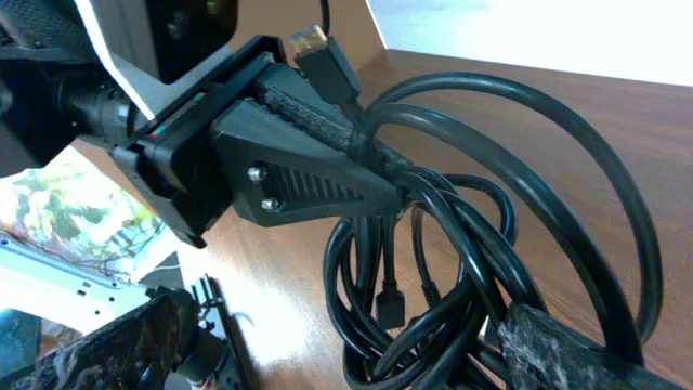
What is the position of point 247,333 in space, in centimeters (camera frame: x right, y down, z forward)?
(-15.2, 22.0, 55.1)

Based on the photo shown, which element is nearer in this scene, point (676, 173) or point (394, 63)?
point (676, 173)

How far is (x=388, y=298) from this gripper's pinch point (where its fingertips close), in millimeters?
82

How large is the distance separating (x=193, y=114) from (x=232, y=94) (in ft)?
0.060

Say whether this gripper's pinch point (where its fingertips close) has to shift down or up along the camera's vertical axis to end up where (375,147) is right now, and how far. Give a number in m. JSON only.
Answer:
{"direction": "up", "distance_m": 0.053}

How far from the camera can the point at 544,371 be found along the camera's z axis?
76 millimetres

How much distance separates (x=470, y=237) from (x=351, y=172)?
5.2cm

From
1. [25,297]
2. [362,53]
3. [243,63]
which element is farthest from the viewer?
[362,53]

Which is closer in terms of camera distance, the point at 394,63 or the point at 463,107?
the point at 463,107

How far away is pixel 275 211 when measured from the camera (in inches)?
6.64

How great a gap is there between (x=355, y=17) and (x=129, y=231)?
90.51 inches

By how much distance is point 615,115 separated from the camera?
1.712ft

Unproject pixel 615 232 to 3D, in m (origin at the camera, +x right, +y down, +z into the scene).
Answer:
(0.318, 0.045, 0.407)

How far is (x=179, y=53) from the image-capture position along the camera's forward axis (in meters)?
0.120

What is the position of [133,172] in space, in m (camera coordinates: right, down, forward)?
(-0.080, -0.008, 0.134)

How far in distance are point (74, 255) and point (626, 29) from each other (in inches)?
118.58

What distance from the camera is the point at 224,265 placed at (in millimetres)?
696

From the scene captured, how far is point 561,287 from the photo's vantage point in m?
0.392

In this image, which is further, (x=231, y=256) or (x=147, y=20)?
(x=231, y=256)

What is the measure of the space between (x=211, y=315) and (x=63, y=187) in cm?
223.9

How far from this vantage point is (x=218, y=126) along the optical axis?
13.6 centimetres

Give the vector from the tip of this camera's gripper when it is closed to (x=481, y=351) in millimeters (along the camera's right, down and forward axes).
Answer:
(45, 17, 20)

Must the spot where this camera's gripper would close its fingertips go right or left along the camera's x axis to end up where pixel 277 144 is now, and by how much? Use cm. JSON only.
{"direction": "left", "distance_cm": 2.6}

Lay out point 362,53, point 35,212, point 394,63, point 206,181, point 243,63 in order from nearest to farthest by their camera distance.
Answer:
point 206,181 < point 243,63 < point 394,63 < point 362,53 < point 35,212

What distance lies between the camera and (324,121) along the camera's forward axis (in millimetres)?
149

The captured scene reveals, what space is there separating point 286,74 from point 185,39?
0.050 metres

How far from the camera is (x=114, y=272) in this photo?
2.502 m
